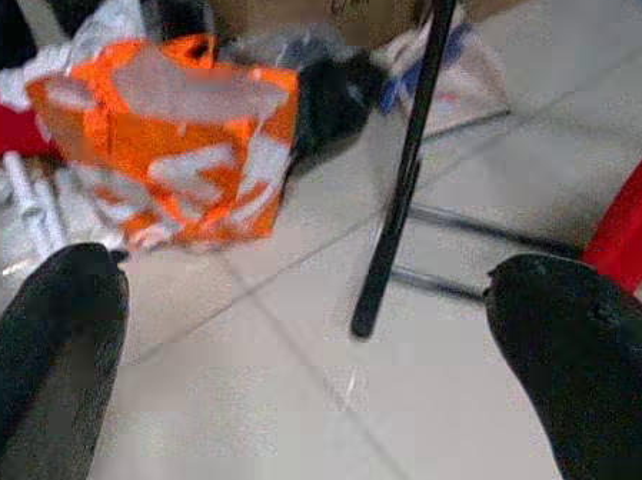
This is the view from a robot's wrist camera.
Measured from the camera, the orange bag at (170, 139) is 0.766 m away.
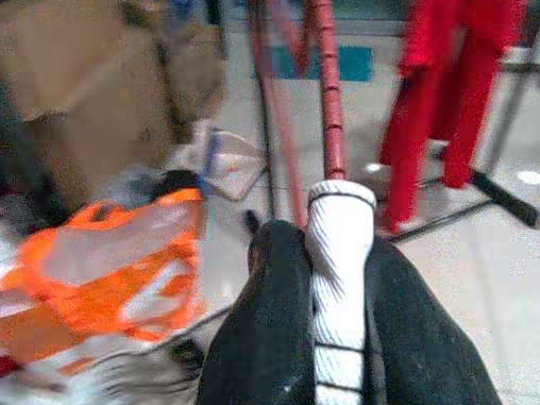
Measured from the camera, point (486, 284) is 0.958 m away.
